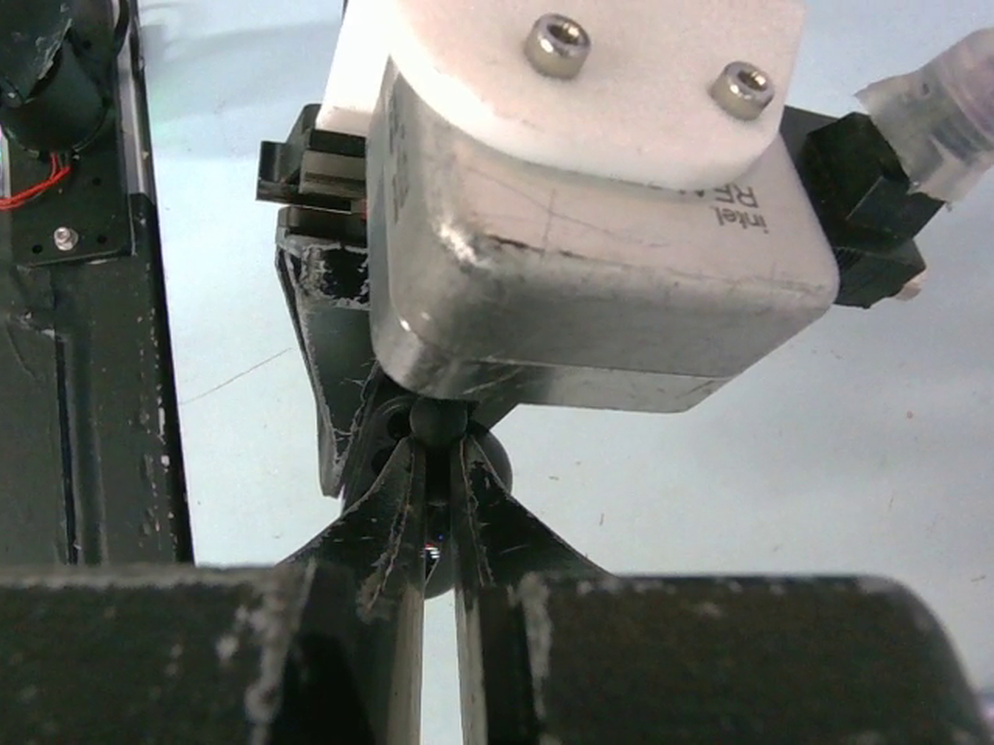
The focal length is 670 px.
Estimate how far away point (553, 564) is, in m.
0.080
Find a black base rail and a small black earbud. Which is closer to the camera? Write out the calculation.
Black base rail: pixel (95, 390), depth ≈ 40.4 cm
Small black earbud: pixel (437, 424), depth ≈ 14.1 cm
Compare the depths: 14.1 < 40.4
Closer: small black earbud
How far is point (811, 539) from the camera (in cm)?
40.5
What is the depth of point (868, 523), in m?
0.409
